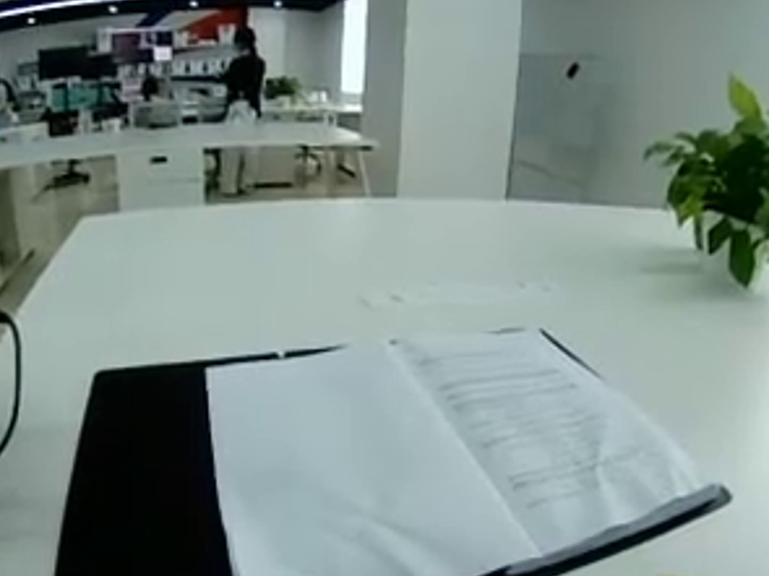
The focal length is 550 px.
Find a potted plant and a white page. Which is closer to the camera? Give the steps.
Potted plant: at (746, 181), depth ≈ 74.2 cm
White page: at (353, 499), depth ≈ 36.0 cm
Compare the depths: 36.0 < 74.2
Closer: white page
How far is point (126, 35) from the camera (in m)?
4.176
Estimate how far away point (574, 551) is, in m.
0.313
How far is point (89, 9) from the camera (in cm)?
532.3
